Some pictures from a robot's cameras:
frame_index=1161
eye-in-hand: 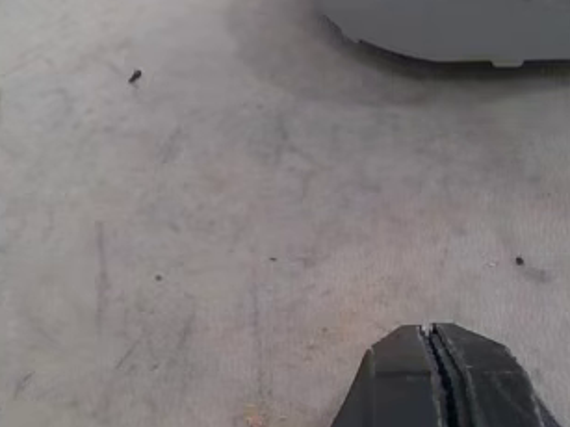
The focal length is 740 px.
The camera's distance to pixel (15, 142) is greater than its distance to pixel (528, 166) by 2.8 cm.
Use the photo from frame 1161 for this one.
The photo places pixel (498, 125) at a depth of 12.3 cm.
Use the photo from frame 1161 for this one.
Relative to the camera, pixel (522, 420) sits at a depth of 7.0 cm.
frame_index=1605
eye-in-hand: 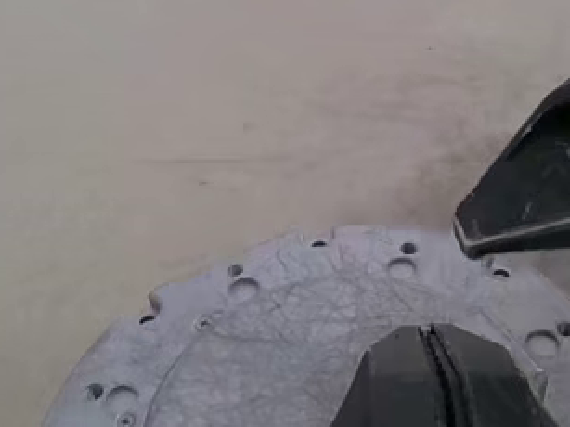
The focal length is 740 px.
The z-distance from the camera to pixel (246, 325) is 11.6 cm.
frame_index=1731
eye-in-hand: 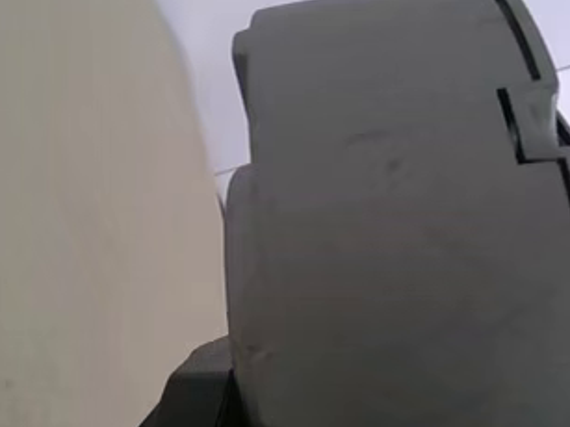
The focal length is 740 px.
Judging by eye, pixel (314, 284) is 7.0 cm from the camera.
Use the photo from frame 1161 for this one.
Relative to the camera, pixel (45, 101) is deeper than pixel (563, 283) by 5.4 cm.
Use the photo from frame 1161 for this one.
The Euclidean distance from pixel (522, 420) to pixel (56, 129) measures 10.5 cm.
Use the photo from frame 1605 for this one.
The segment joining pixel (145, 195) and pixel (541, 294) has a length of 10.3 cm.
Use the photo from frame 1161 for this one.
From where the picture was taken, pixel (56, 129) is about 14.4 cm away.
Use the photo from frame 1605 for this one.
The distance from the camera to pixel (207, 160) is 19.0 cm.
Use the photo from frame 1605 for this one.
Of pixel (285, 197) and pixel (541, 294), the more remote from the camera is pixel (285, 197).
